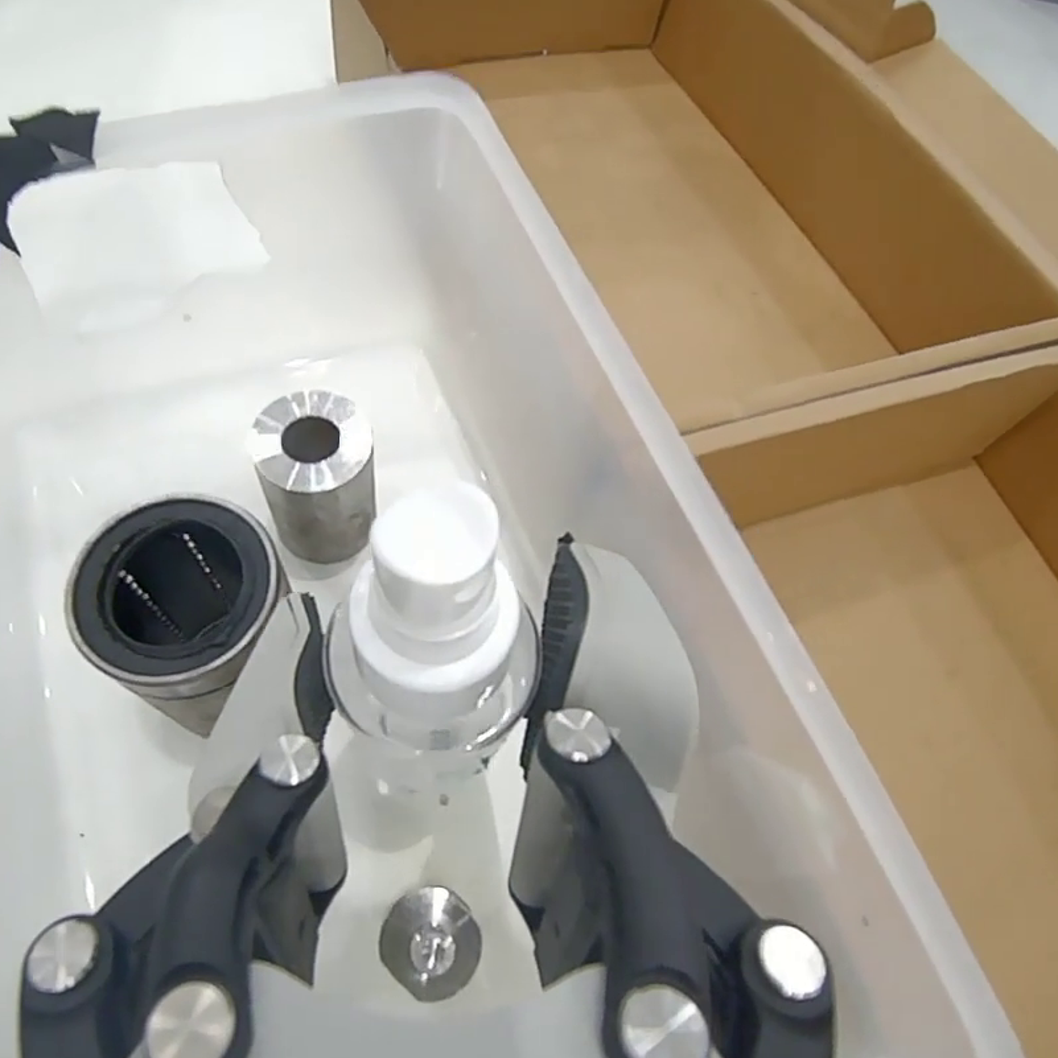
What distance is the black-lined bearing from the camera at? 19.2 centimetres
What would you say the width of the bored steel cylinder is? 3.3 centimetres
What would a ruler say the bored steel cylinder is, lengthwise? 5.7 centimetres
distance camera the bored steel cylinder 18.8 centimetres
